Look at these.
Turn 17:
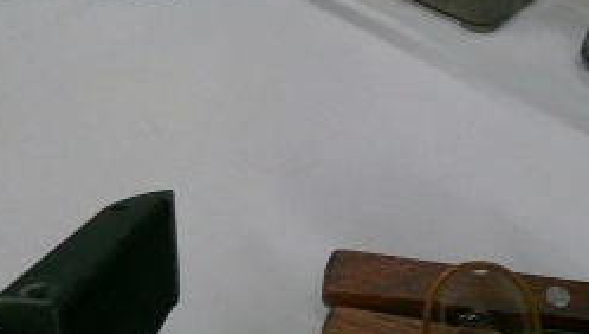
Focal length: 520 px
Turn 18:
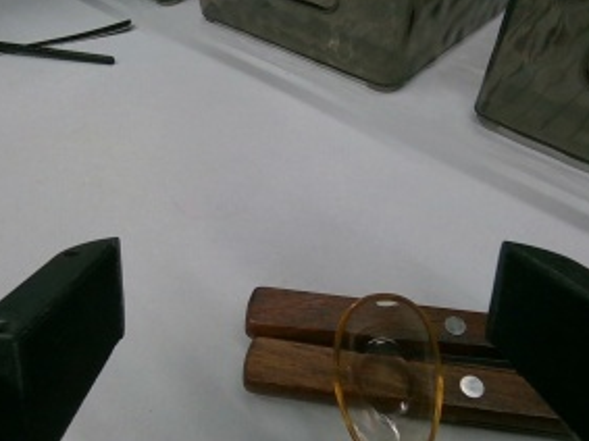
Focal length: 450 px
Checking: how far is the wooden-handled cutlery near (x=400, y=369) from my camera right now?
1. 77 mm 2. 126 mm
2

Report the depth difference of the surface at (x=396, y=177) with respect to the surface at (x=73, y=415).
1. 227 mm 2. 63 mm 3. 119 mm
3

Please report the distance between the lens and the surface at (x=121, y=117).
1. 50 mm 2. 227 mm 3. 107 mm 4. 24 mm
2

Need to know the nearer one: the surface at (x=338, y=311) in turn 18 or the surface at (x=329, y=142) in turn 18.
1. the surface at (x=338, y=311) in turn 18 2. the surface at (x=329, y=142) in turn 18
1

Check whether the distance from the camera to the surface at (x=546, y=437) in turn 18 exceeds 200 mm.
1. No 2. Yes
1

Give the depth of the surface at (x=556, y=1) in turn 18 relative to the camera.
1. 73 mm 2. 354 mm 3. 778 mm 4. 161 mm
4

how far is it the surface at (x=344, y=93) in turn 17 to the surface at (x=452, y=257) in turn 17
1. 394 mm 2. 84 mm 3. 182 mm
2

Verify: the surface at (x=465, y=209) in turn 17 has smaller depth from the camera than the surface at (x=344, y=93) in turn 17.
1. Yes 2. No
1

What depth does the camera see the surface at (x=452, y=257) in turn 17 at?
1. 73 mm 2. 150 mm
2

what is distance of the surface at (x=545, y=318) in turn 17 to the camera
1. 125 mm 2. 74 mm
1

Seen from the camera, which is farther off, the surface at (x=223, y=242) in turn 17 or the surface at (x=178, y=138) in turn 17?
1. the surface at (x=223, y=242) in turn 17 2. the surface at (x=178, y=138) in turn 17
2

